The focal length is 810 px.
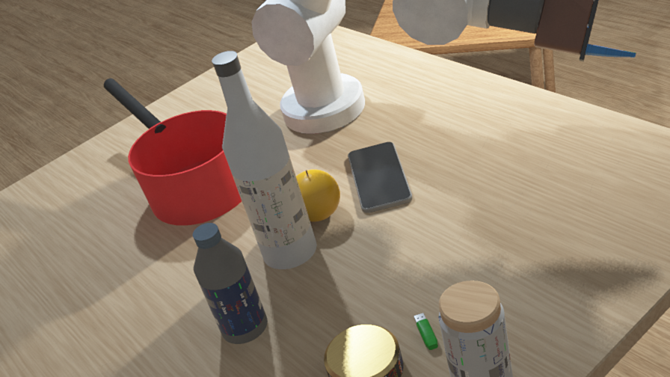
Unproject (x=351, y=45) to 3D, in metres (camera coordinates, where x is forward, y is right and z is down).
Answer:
(1.547, 0.031, -0.274)

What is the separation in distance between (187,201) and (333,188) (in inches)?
8.72

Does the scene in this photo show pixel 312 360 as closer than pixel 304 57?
Yes

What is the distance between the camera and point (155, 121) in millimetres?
1277

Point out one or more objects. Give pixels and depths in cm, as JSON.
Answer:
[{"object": "bottle", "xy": [227, 286], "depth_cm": 93.3}, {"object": "phone", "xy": [379, 177], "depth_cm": 118.0}, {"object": "jar", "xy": [474, 330], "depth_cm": 76.9}]

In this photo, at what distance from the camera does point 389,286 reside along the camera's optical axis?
1010 mm

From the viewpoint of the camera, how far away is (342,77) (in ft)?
4.538

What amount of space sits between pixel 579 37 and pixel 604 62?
5.285 ft

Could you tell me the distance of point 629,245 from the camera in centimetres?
97.5

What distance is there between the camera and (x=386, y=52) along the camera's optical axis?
58.78 inches

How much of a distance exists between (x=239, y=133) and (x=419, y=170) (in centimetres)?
32.9

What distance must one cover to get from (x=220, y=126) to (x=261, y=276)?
30.5 cm

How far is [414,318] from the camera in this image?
951mm

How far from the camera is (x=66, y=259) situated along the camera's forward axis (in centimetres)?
120.3

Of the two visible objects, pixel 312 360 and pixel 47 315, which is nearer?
pixel 312 360

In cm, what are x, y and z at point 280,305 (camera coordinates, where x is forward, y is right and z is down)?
(102.6, -6.9, 14.8)

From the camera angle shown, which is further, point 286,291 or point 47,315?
point 47,315

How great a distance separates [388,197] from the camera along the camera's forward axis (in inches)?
44.85
